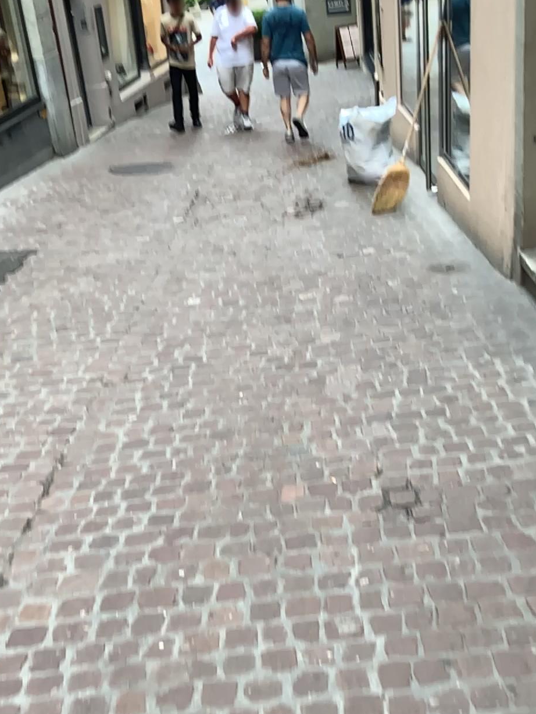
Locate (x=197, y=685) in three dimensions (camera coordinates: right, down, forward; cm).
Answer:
(-17, 80, 223)

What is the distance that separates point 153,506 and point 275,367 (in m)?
1.18

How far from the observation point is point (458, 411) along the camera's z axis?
3.48m

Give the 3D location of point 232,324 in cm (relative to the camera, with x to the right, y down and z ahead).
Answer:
(-18, -16, 469)

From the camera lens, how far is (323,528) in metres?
2.83

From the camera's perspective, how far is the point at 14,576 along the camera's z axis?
9.18 ft

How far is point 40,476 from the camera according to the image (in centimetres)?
338

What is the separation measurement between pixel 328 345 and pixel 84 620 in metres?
2.04

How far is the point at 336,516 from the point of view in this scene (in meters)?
2.89

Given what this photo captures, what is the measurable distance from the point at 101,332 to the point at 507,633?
118 inches

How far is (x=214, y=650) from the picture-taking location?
7.68 ft

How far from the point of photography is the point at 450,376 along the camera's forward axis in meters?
3.79

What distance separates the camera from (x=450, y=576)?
8.23ft

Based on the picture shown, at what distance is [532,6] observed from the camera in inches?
174

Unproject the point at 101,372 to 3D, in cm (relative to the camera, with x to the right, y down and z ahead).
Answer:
(-75, 7, 426)
